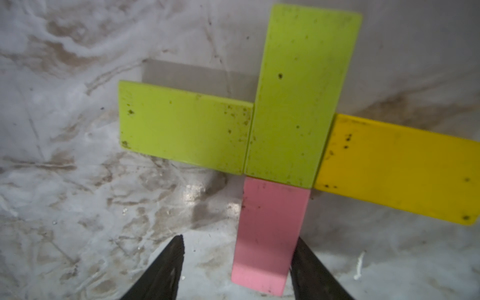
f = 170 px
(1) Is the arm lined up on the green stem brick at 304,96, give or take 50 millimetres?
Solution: No.
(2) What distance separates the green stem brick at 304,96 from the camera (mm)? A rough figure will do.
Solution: Roughly 62 millimetres.
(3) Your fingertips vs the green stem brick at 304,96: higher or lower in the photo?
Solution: Lower.
